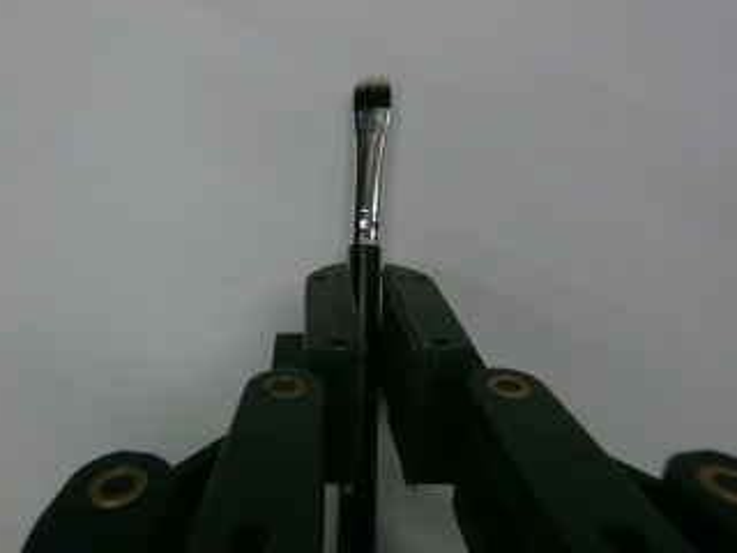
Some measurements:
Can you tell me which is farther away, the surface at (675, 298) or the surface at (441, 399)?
surface at (675, 298)
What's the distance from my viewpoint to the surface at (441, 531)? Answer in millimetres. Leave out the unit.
101
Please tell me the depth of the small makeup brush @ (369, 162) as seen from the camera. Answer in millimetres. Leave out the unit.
130
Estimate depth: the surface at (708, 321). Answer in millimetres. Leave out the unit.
124
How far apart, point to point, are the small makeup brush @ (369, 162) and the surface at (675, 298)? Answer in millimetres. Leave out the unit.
81
